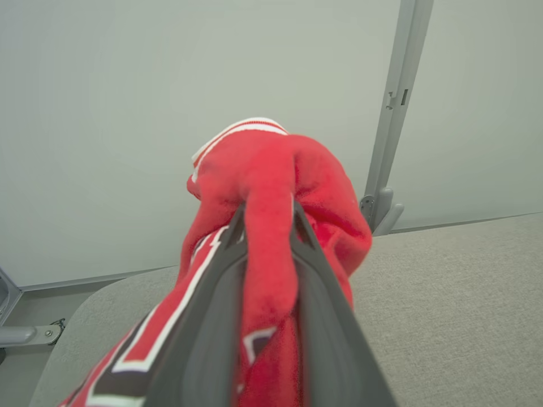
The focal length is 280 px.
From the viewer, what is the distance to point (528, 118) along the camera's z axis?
2.098 feet

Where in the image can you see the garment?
(271, 186)

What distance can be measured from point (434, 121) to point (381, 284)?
437 millimetres

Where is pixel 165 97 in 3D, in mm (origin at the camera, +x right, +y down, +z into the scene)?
(-202, -202, 509)

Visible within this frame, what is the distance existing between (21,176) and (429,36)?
2.879ft

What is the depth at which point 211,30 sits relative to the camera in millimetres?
458

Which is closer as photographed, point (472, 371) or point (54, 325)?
point (472, 371)

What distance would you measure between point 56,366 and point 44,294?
620mm

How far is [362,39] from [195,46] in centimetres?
30.3

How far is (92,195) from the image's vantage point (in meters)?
0.61

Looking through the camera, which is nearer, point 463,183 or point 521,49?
point 521,49

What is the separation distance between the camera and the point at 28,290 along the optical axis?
751 mm

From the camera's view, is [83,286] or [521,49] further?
[83,286]

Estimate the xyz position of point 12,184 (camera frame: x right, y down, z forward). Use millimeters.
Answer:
(-566, -41, 562)

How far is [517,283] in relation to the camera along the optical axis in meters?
0.37

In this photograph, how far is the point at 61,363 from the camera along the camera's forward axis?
0.31 meters

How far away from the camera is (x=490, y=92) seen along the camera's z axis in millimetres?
592

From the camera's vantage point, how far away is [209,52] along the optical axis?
47.6 centimetres
